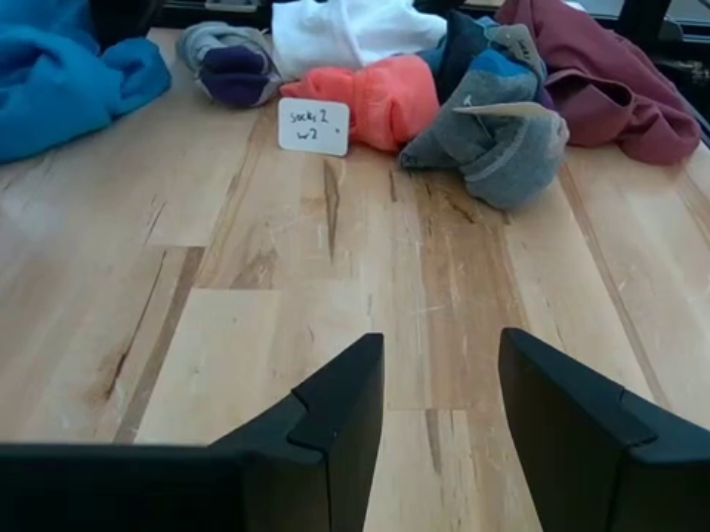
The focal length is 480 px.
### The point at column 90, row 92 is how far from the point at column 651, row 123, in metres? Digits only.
0.395

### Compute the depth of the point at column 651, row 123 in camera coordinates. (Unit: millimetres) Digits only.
334

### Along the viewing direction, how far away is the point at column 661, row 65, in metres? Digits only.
0.473

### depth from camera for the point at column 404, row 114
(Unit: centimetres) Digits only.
31.5

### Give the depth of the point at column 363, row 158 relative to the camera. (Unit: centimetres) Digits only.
34.1

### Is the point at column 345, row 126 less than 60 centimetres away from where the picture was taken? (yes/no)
yes

